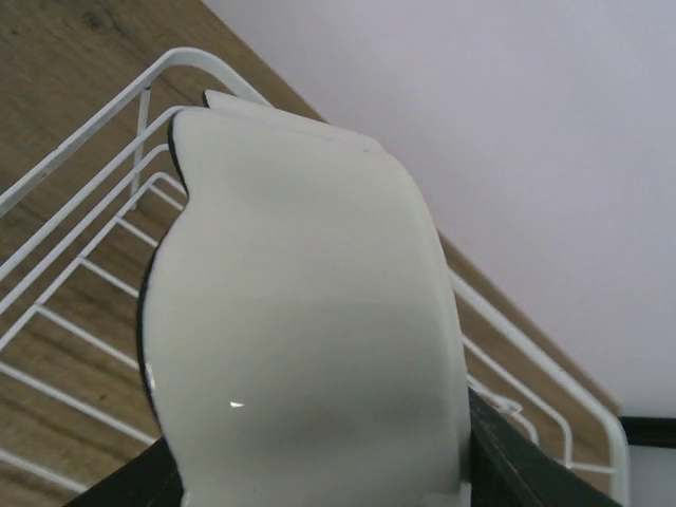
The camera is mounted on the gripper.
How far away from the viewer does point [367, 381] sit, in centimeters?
The depth is 6.1 cm.
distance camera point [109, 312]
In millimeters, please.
Roughly 240 mm from the viewpoint.
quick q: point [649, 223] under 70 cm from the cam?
yes
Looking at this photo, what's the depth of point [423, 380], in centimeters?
About 6.4 cm.
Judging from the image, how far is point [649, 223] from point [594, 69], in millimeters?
I get 151 mm.
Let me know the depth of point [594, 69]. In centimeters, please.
27.0 cm or so.
